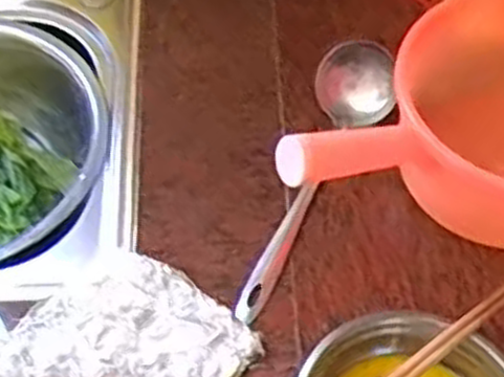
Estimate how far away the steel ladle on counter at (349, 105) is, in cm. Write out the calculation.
Edge pixels: (349, 40), (250, 325)
Real span ≈ 25.2 cm
Apparent span = √((349 - 250)² + (325 - 40)²) = 302 px
Focal length ≈ 830 px
Distance = focal length × real span / apparent span = 830 × 25.2 / 302 = 69.3 cm
